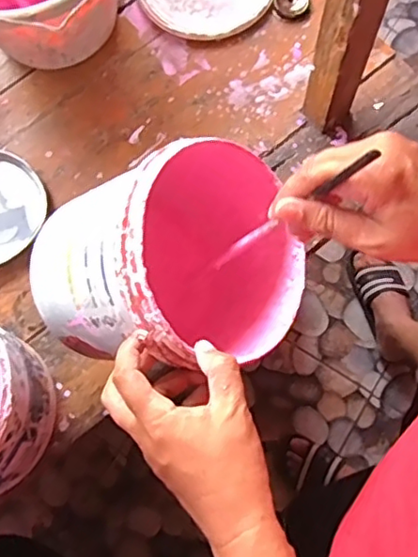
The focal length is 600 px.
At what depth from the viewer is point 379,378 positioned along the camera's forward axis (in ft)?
4.48

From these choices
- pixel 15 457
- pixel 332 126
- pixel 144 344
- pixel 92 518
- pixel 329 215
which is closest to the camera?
pixel 329 215

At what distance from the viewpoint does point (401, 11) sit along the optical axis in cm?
158.4

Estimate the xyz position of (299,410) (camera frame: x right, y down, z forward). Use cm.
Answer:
(20.1, 29.1, 136.4)

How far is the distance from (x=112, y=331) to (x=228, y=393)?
0.12 m

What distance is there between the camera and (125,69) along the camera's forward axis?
744mm

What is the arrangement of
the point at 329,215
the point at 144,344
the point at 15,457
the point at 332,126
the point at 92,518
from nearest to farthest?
the point at 329,215 < the point at 144,344 < the point at 15,457 < the point at 332,126 < the point at 92,518

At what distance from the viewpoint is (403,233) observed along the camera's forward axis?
0.35m

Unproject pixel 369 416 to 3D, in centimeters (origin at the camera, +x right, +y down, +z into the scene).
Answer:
(35.5, 30.3, 135.5)

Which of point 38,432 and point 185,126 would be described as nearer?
point 38,432

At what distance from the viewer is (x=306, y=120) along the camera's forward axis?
2.334ft

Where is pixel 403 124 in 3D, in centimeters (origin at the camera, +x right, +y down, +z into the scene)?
(23.3, -18.5, 71.1)

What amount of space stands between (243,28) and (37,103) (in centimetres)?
27.7

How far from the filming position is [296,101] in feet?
2.36

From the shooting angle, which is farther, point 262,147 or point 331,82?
point 262,147

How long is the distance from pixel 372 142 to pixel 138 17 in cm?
51.5

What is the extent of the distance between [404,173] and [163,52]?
49.8cm

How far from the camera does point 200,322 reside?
592mm

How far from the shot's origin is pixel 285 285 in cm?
53.7

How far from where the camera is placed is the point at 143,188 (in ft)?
1.44

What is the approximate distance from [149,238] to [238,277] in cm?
11.4

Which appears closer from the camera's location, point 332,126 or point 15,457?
point 15,457

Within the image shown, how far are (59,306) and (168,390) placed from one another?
5.25 inches
